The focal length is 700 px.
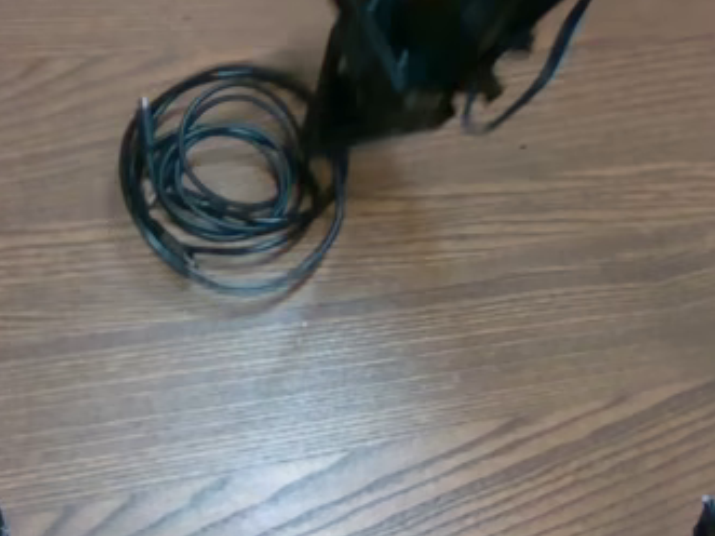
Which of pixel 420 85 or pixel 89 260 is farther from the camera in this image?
pixel 89 260

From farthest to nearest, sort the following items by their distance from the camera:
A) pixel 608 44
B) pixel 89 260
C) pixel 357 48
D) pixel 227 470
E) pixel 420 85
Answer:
pixel 608 44, pixel 89 260, pixel 227 470, pixel 357 48, pixel 420 85

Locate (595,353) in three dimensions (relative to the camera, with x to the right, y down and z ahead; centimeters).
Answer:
(15.5, 5.6, 45.5)

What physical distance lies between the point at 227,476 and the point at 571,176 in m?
0.317

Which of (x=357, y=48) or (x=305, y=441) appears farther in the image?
(x=305, y=441)

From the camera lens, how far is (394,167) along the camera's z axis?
18.92 inches

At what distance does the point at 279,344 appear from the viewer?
1.354 feet

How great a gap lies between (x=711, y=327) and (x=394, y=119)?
0.283m

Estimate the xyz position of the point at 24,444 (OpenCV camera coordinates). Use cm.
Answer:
(-17.4, 9.2, 36.2)

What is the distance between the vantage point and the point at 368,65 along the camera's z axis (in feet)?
1.079

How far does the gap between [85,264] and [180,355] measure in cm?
7.8

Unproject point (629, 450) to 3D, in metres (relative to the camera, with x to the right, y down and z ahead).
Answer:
(0.170, 0.114, 0.432)

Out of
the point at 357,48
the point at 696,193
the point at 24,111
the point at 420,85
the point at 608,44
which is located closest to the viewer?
the point at 420,85

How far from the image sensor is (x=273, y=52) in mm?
498

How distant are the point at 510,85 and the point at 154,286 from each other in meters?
0.302

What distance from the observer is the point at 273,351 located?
41.0 cm

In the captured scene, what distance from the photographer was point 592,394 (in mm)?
442

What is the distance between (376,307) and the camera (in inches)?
17.14

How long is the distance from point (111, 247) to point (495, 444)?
257mm

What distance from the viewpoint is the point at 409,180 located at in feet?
1.571

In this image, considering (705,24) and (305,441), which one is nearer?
(305,441)

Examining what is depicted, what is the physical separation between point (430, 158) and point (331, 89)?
0.397 ft

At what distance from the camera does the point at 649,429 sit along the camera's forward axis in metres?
0.441
